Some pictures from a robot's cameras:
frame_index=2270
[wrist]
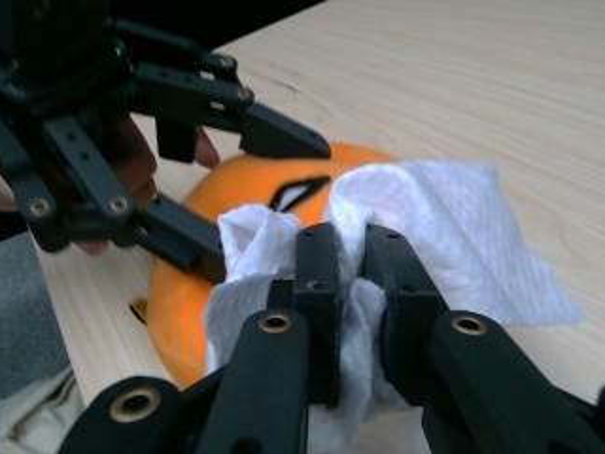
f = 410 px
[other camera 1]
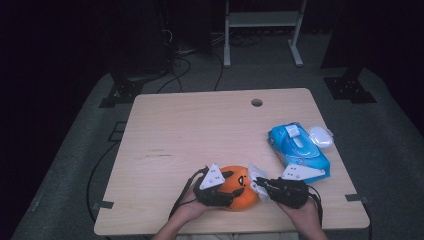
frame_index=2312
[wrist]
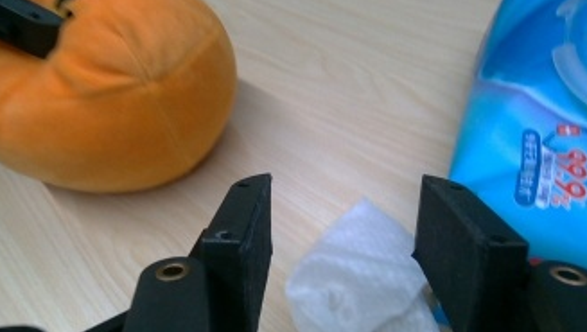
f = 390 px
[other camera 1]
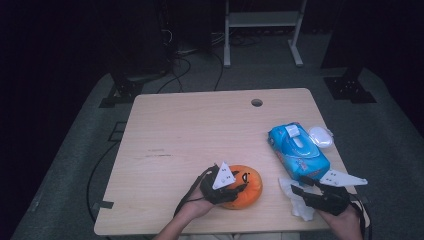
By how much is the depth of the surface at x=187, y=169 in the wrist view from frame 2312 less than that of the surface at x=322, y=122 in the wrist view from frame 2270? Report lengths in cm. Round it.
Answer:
15
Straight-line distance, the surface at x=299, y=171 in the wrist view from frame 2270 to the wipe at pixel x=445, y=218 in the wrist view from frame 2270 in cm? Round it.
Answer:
7
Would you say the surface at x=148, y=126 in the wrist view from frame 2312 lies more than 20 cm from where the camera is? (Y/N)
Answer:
N
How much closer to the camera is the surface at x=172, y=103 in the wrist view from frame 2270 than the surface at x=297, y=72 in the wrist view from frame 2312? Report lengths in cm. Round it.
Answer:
10
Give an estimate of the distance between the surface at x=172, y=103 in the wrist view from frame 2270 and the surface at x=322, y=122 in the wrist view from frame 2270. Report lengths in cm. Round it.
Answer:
20
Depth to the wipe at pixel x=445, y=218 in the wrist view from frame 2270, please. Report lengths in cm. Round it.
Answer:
12
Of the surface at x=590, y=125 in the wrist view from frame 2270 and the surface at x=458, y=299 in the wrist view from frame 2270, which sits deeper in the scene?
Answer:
surface at x=590, y=125 in the wrist view from frame 2270
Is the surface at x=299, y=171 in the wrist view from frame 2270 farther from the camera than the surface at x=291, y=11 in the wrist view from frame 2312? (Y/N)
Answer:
N
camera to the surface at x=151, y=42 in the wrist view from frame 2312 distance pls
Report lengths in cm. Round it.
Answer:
16
